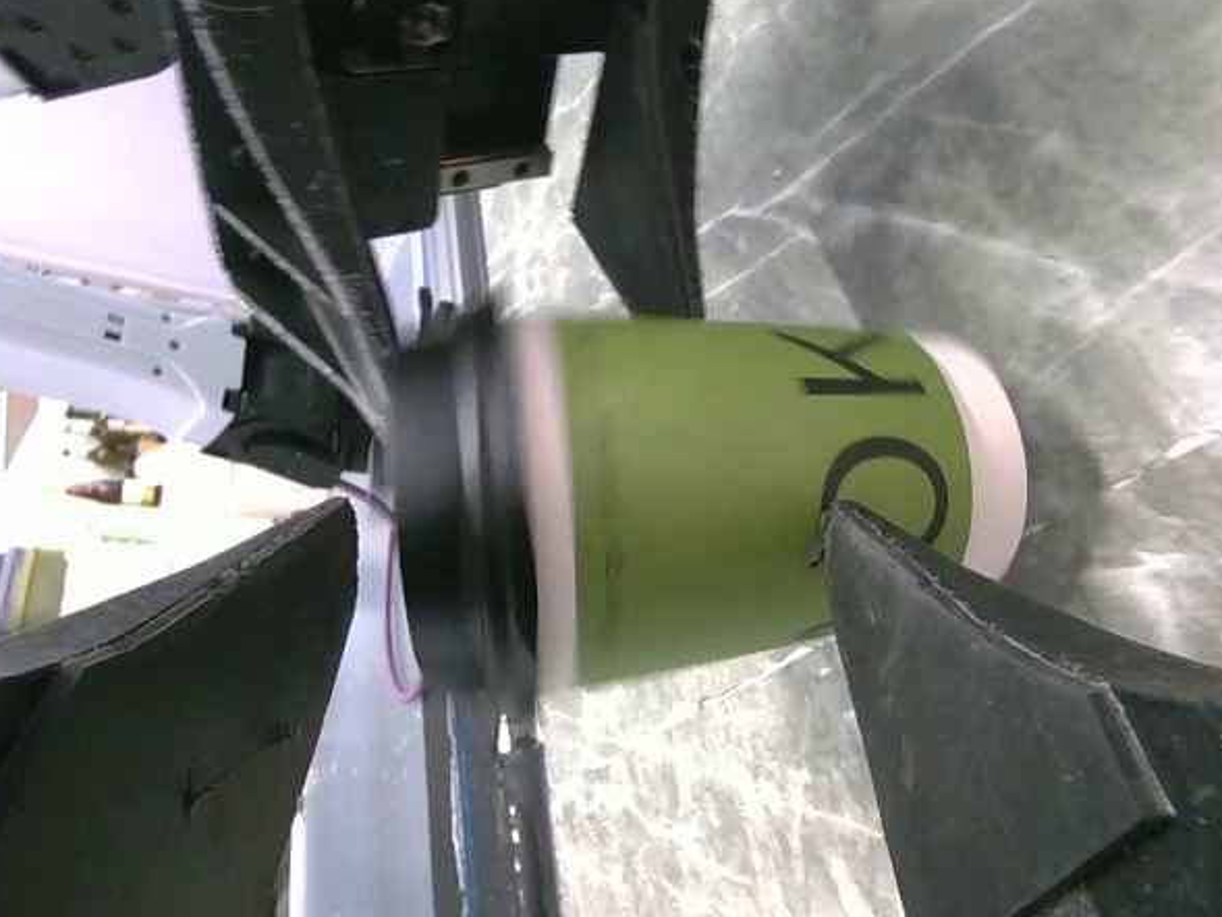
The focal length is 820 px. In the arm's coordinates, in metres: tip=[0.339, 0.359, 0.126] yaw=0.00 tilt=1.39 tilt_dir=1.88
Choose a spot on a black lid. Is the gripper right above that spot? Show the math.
Black lid: pixel (465, 544)
Where the gripper would land: (983, 564)
Gap right in the picture ~ -0.001 m
Gap up in the picture ~ -0.007 m (measured parallel to the ground, though from here the point appears above the landing spot)
Picture right, in the arm's axes = (cos(yaw), sin(yaw)) = (cos(0.00), sin(0.00)) = (1.000, 0.000)
Picture up, in the arm's axes = (-sin(yaw), cos(yaw)) = (0.000, 1.000)
Move = gap right * picture right + gap up * picture up = -0.001 * (1.000, 0.000) + (-0.007) * (0.000, 1.000) = (-0.001, -0.007) m
New position = tip + move = (0.339, 0.359) + (-0.001, -0.007) = (0.338, 0.352) m
Length of the move = sqrt((-0.001)**2 + (-0.007)**2) = 0.007 m
Lined up (within 0.02 m)? 0.007 < 0.02, so yes
